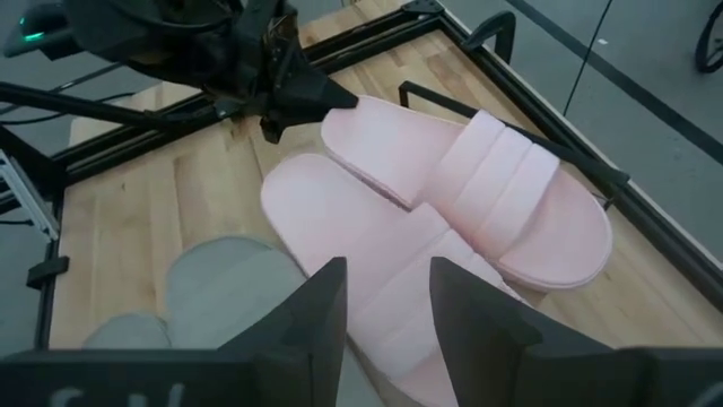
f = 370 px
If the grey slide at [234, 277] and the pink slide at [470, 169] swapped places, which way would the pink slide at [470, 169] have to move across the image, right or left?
Left
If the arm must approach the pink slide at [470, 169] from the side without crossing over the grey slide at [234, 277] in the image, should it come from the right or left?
Right
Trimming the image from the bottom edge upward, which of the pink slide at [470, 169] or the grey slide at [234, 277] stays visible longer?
The pink slide
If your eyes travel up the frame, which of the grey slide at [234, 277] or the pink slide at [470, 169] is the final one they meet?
The pink slide
